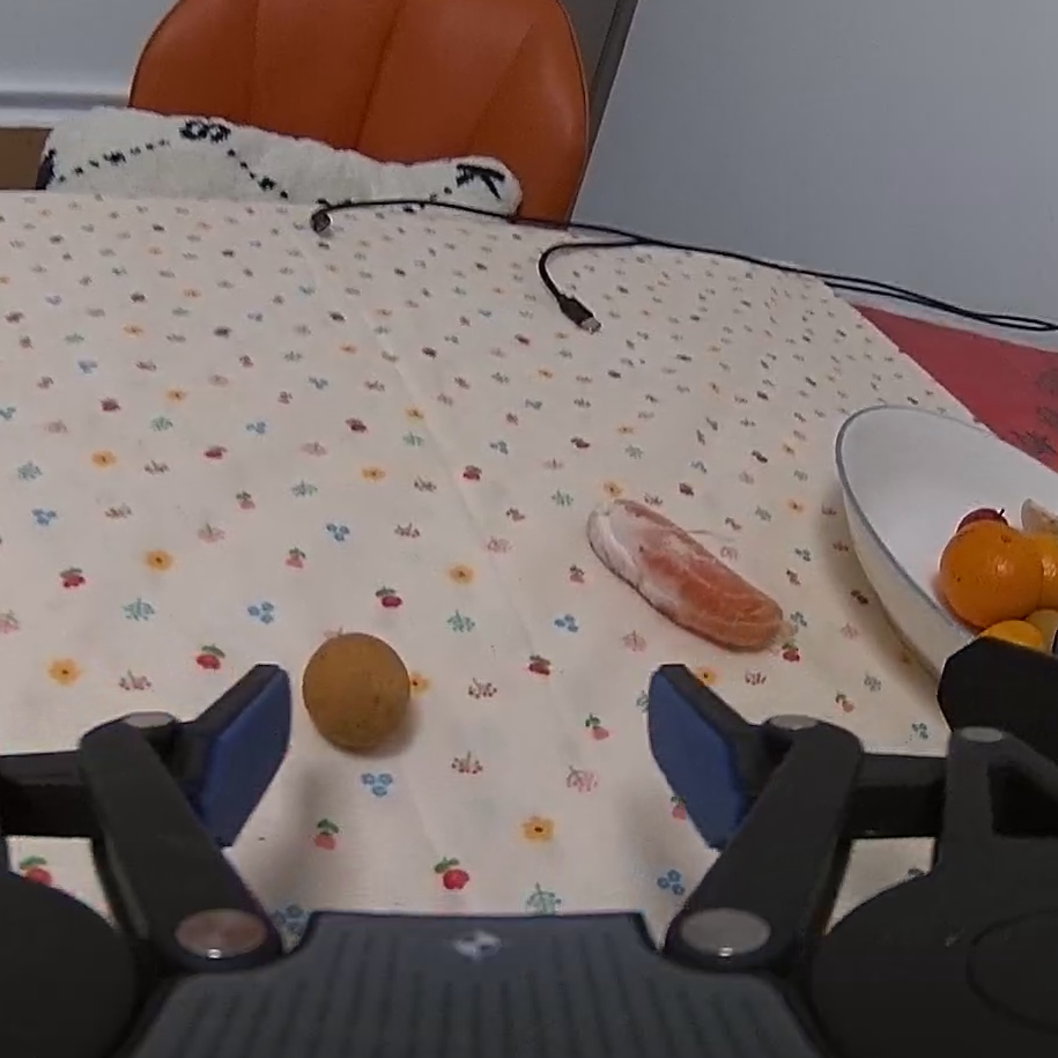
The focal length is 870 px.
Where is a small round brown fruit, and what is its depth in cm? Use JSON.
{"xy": [353, 693], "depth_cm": 18.7}
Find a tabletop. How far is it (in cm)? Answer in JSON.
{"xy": [21, 421], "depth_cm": 25.8}
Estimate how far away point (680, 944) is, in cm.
5.9
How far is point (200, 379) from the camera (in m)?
0.307
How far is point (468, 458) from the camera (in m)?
0.307
